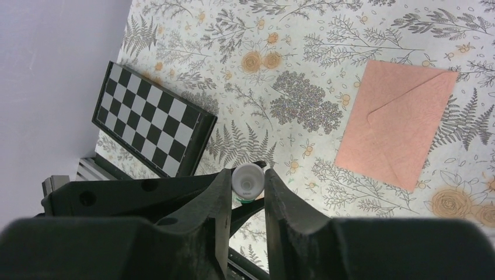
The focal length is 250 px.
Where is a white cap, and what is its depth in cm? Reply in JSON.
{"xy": [248, 175], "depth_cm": 14.3}
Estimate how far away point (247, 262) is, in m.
0.463
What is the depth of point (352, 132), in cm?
37.7
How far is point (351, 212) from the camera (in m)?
0.378
